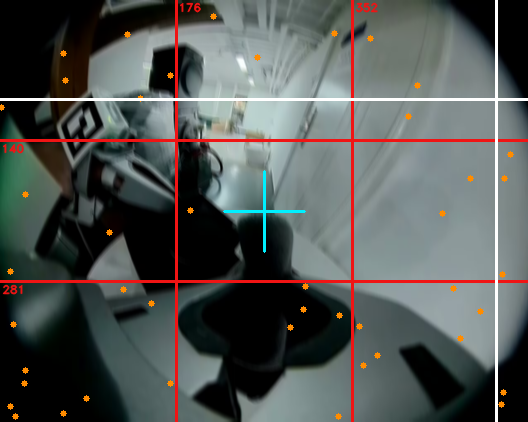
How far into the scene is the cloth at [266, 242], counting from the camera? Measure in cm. approx. 9.5 centimetres
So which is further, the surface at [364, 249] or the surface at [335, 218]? the surface at [335, 218]
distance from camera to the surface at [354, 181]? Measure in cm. approx. 39.7 centimetres
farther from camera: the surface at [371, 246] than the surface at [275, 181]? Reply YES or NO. NO
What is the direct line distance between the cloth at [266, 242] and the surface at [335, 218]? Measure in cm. approx. 47.0 centimetres
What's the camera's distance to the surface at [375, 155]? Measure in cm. approx. 30.8 centimetres
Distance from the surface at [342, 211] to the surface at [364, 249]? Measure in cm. approx. 17.6 centimetres
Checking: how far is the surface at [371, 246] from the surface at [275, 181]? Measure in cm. approx. 170.3 centimetres
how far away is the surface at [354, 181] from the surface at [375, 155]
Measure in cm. approx. 11.8 centimetres
